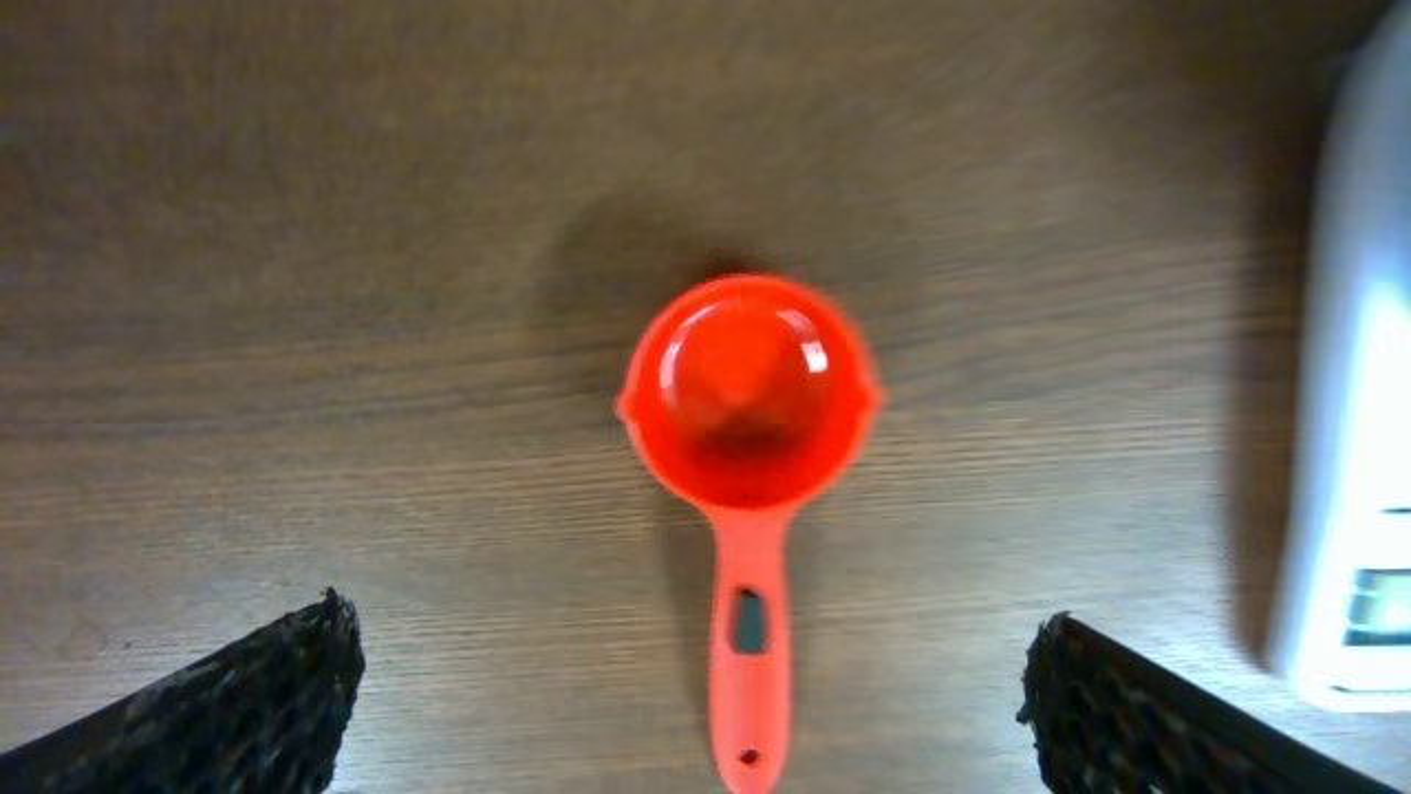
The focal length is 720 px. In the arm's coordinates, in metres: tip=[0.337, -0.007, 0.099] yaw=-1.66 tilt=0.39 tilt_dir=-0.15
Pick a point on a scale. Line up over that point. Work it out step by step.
Scale: at (1339, 638)
Where the gripper would land: (694, 510)
Error right in the image: about 0.181 m
Error up in the image: about -0.039 m
Image right, in the arm's axes = (cos(yaw), sin(yaw)) = (cos(-1.66), sin(-1.66)) = (-0.089, -0.996)
Image up, in the arm's axes = (-sin(yaw), cos(yaw)) = (0.996, -0.089)
Move = error right * image right + error up * image up = 0.181 * (-0.089, -0.996) + (-0.039) * (0.996, -0.089) = (-0.055, -0.177) m
New position = tip + move = (0.337, -0.007) + (-0.055, -0.177) = (0.282, -0.184) m
Distance to move = sqrt((-0.055)^2 + (-0.177)^2) = 0.185 m
Lined up before the move (within 0.02 m)? 0.185 >= 0.02, so no
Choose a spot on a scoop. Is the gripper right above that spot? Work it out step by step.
Scoop: at (752, 395)
Where the gripper would land: (694, 510)
Error right in the image: about 0.016 m
Error up in the image: about 0.028 m
Image right, in the arm's axes = (cos(yaw), sin(yaw)) = (cos(-1.66), sin(-1.66)) = (-0.089, -0.996)
Image up, in the arm's axes = (-sin(yaw), cos(yaw)) = (0.996, -0.089)
Move = error right * image right + error up * image up = 0.016 * (-0.089, -0.996) + 0.028 * (0.996, -0.089) = (0.026, -0.018) m
New position = tip + move = (0.337, -0.007) + (0.026, -0.018) = (0.363, -0.025) m
Distance to move = sqrt(0.026^2 + (-0.018)^2) = 0.032 m
Lined up (within 0.02 m)? 0.032 >= 0.02, so no
